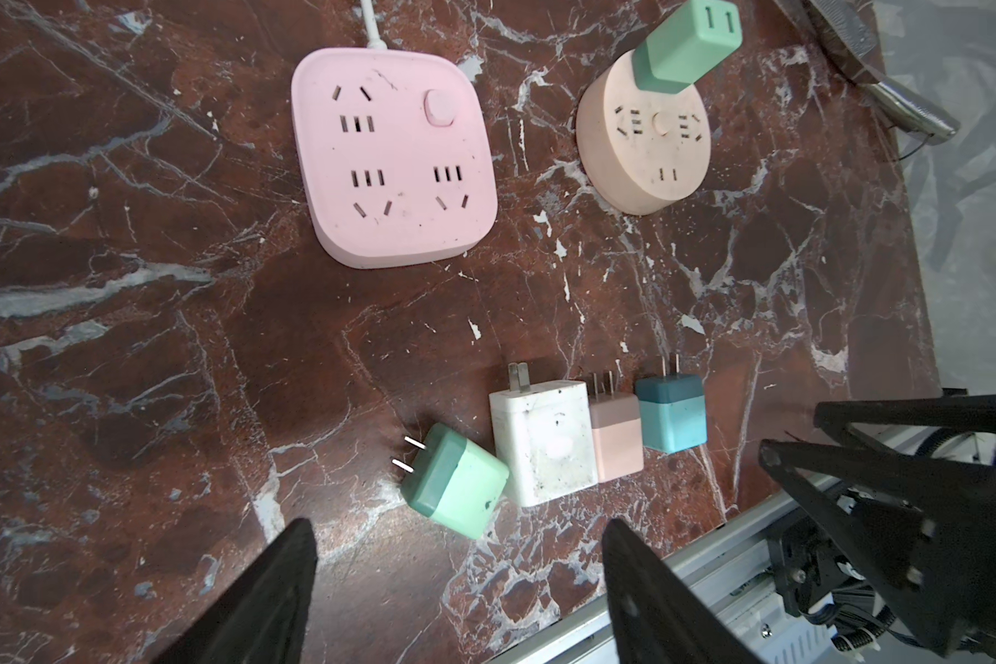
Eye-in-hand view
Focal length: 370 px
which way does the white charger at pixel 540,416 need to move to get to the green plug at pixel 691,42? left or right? right
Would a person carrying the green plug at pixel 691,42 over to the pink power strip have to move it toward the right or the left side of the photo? left
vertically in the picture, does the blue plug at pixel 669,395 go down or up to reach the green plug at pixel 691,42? up
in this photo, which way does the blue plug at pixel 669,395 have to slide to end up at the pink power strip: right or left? left
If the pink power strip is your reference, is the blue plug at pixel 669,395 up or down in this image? down
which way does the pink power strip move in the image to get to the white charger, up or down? down
